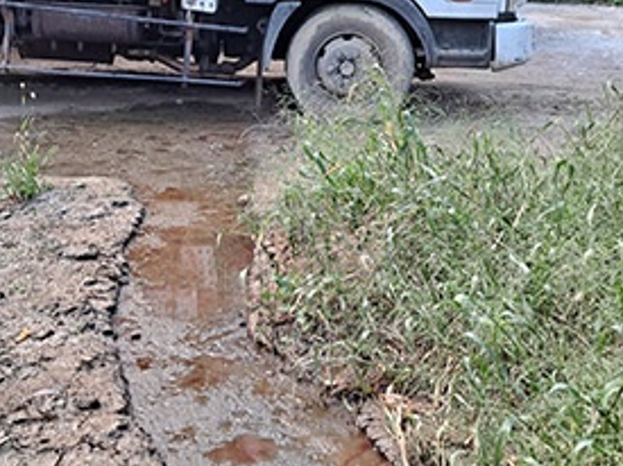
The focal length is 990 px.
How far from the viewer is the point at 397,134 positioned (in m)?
4.28

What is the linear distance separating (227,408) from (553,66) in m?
7.57

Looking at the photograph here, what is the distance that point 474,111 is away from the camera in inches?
296

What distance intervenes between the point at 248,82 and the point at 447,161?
11.6 feet

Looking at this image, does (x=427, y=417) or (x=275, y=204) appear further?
(x=275, y=204)

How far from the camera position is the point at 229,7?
6.85m

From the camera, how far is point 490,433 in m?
2.70

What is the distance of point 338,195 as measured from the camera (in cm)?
409

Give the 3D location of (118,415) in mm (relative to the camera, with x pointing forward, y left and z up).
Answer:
(2972, 580, -546)

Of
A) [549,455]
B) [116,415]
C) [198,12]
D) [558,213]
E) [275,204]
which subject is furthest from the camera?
[198,12]

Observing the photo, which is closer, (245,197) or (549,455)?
(549,455)

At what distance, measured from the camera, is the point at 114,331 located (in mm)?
3555

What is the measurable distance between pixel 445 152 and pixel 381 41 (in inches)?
97.4

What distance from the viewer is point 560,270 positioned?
322 cm

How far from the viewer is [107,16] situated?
21.8ft

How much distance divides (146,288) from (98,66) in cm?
405

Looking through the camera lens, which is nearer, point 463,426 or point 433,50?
point 463,426

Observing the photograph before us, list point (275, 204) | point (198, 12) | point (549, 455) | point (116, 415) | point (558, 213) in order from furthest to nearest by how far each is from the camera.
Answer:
point (198, 12) → point (275, 204) → point (558, 213) → point (116, 415) → point (549, 455)

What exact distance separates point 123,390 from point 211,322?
69 cm

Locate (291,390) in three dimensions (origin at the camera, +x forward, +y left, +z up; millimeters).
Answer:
(3330, 71, -524)

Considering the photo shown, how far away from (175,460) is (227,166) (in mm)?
3143

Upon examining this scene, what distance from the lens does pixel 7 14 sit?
21.6 ft

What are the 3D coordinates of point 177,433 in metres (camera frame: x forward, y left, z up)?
(3.00, 0.41, -0.60)
